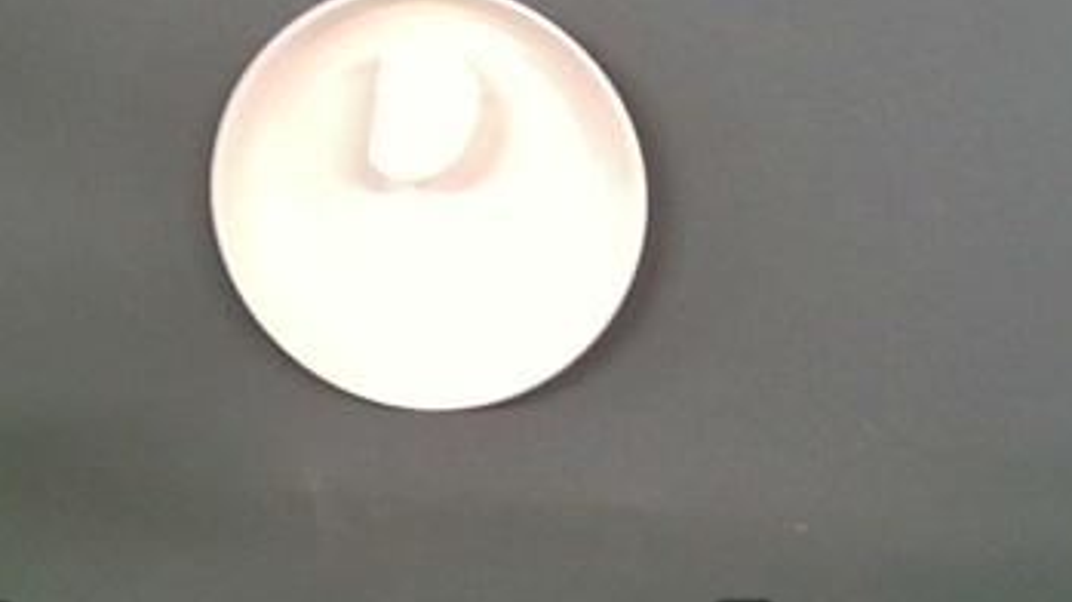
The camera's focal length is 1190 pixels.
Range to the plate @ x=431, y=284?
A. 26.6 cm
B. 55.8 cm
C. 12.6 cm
B
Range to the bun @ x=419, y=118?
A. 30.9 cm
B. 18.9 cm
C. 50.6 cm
C
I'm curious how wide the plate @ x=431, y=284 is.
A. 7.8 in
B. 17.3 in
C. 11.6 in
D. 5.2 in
A
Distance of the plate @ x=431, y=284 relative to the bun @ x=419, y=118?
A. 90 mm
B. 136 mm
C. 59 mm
A
